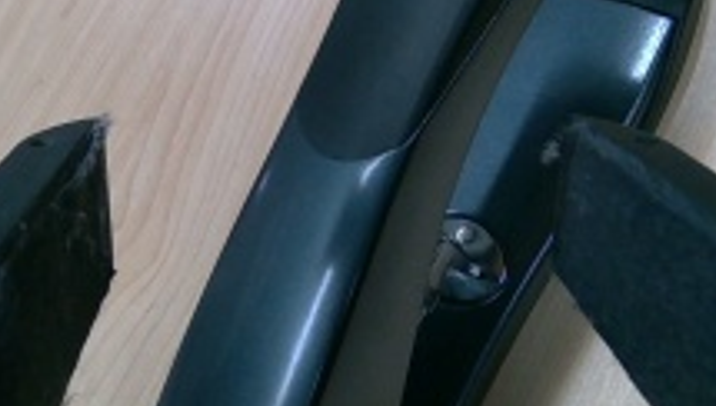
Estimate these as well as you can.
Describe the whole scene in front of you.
A glossy dark blue-black stapler lies on a pale wood-grain surface, with a small round metal plate visible on it. The two dark, worn fingers of your gripper reach in from the left and right edges.

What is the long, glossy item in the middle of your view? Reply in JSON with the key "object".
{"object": "stapler"}

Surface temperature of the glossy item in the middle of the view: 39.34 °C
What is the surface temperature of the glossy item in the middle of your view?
39.34 °C

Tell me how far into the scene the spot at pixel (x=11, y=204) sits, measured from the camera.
I'd estimate 3.0 inches.

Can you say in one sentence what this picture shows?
It shows a close-up of a dark, shiny stapler on a light wood-grain surface, between your two black gripper fingers.

